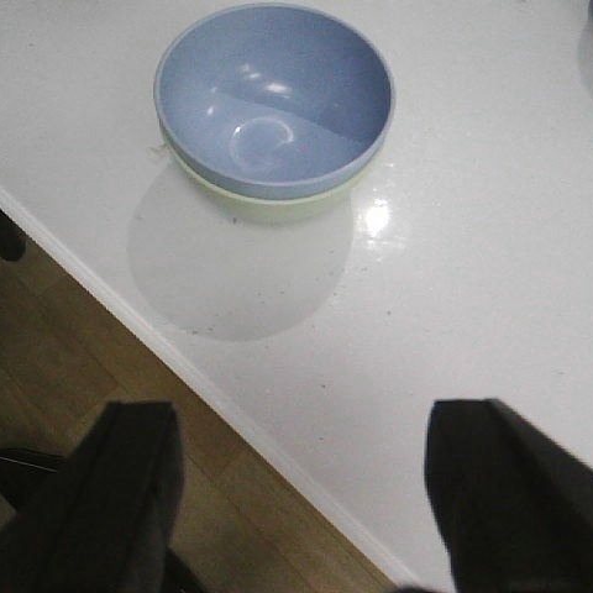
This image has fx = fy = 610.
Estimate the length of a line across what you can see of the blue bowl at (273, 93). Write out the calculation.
Physical size ~ 13.3 cm
Edge pixels: (156, 101), (392, 101)
Size in pixels = 392 - 156 = 236 px
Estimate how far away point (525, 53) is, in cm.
46.8
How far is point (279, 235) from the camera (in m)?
0.39
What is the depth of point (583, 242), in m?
0.40
